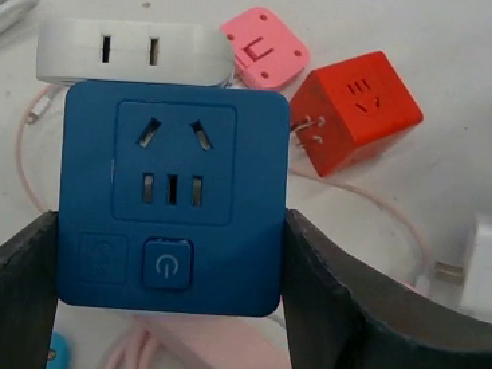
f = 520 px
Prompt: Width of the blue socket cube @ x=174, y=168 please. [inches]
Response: 2.3in.

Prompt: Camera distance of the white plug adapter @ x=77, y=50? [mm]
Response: 138mm.

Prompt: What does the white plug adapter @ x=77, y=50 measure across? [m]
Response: 0.016m.

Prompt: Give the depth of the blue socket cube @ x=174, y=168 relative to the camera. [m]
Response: 0.133m.

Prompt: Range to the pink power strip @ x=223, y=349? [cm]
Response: 24.6cm.

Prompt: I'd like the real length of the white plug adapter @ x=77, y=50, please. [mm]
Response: 53mm.

